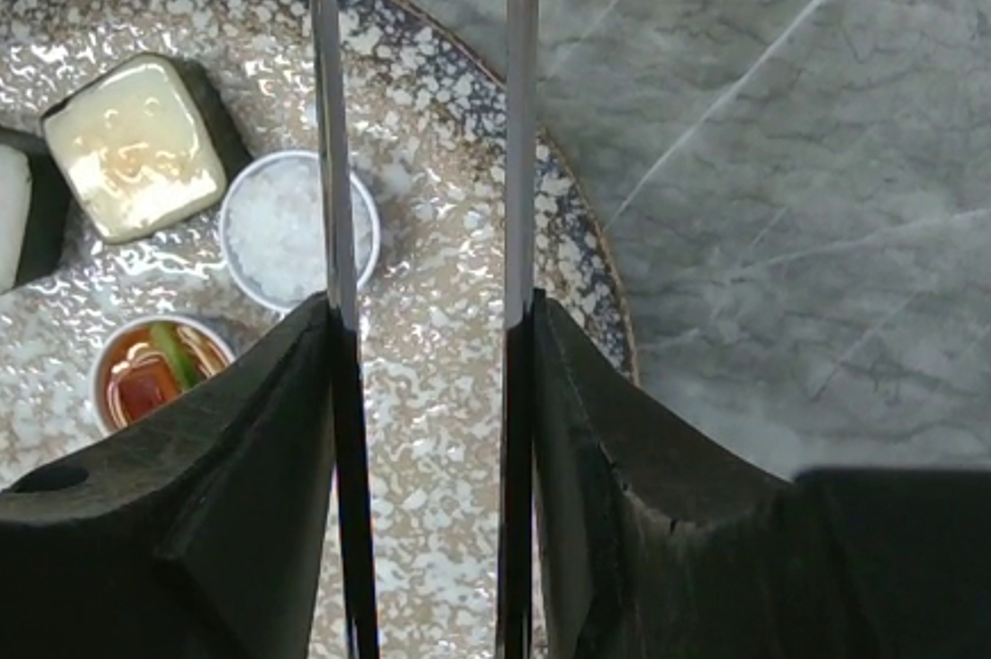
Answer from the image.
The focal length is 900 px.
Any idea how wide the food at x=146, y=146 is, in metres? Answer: 0.044
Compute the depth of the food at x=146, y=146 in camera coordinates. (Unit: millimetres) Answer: 229
